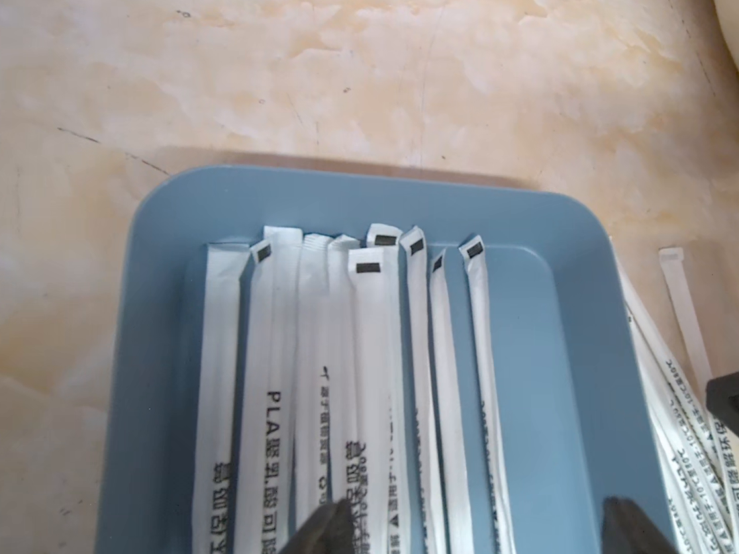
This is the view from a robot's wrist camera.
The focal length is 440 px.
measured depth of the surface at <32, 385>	17.7 centimetres.
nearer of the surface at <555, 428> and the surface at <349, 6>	The surface at <555, 428>.
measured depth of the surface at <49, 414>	17.5 centimetres.
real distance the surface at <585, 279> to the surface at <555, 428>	6.7 centimetres.
